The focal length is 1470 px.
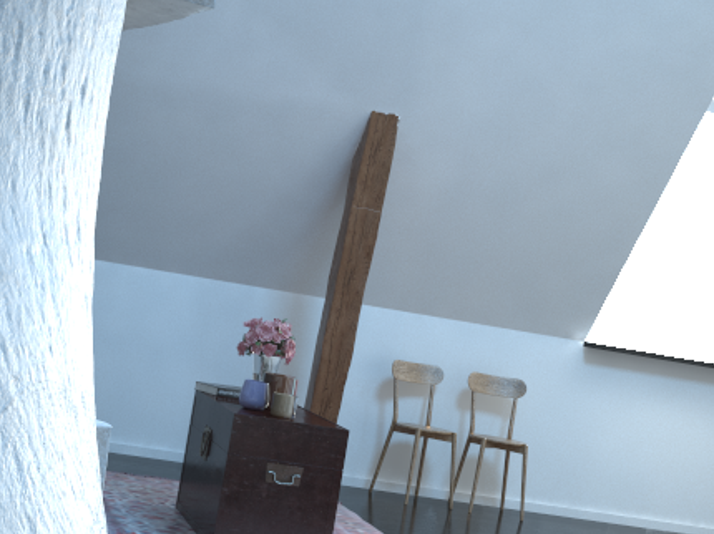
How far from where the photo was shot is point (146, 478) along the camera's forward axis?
6752mm

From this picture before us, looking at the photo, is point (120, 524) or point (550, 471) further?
point (550, 471)

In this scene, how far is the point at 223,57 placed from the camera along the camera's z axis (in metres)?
6.75

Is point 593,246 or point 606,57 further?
point 593,246

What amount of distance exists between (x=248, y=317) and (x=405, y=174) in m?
1.15

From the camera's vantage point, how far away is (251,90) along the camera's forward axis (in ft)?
22.6

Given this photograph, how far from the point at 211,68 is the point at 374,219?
1.08m

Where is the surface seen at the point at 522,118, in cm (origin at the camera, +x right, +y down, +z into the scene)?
(80, -72, 713)

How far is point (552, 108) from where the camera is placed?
7.11 m

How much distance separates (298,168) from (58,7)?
5.57 m

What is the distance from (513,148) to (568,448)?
1.85 metres

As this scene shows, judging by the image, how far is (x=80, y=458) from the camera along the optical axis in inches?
64.5

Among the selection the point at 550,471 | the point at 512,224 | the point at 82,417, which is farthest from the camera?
the point at 550,471

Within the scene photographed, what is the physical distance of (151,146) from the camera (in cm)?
705

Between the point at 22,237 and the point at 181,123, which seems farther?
the point at 181,123

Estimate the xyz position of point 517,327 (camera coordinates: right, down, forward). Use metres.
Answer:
(0.86, 0.32, 8.05)

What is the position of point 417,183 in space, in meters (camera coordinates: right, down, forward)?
(0.30, -0.42, 7.34)

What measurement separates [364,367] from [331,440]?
256 centimetres

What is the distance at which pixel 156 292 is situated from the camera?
7.56m

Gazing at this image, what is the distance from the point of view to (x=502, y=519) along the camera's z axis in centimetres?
752

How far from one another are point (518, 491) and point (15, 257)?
6.76 m

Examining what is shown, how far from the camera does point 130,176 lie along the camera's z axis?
7.15m

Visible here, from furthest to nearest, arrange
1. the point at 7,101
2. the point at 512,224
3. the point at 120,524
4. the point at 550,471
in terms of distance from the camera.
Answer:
1. the point at 550,471
2. the point at 512,224
3. the point at 120,524
4. the point at 7,101
